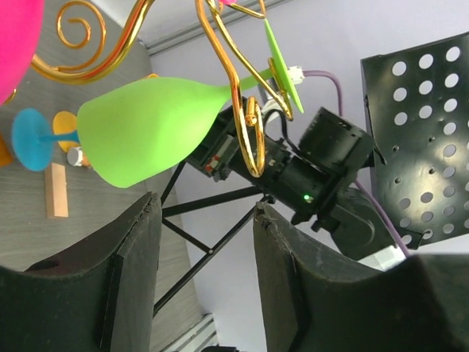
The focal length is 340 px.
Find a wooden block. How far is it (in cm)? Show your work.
Pixel: (56, 172)
Edge pixels: (55, 163), (57, 217)
Size in pixels = √((57 − 55)² + (217 − 163)²) = 54 px
True size ≈ 7.5 cm
Distance = focal length × true size / size in pixels = 340 × 7.5 / 54 = 47.2 cm
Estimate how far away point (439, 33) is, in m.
0.759
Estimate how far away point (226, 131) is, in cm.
40.2
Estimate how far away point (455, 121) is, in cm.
59.1
